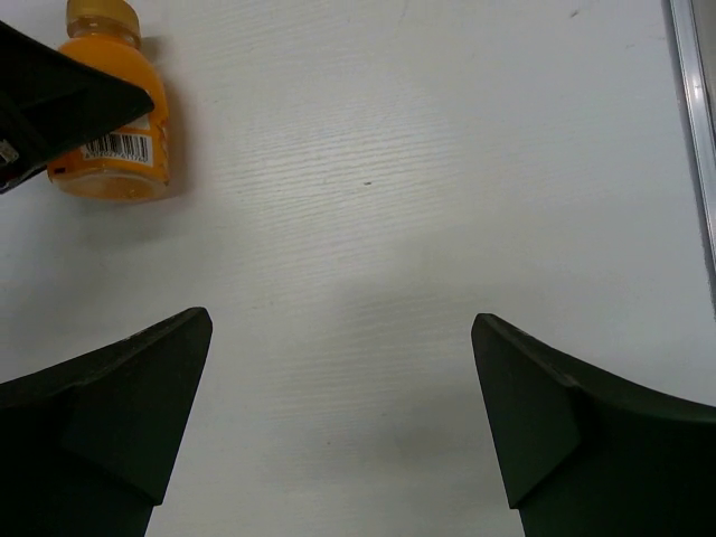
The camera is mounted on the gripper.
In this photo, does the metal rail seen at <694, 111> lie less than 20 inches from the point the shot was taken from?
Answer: yes
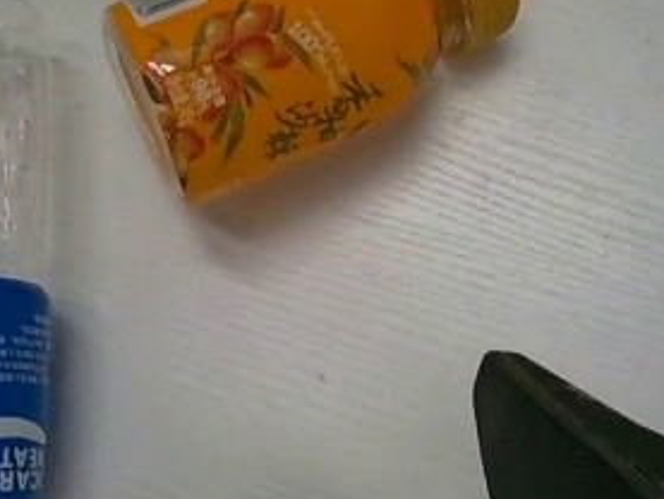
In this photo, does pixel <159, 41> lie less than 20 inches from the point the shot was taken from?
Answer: yes
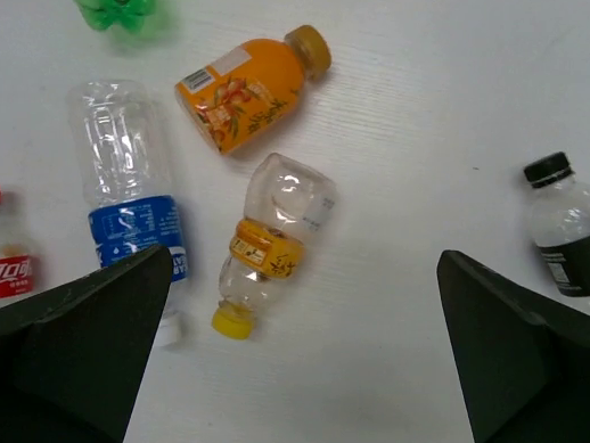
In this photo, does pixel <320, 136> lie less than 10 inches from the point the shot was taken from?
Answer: no
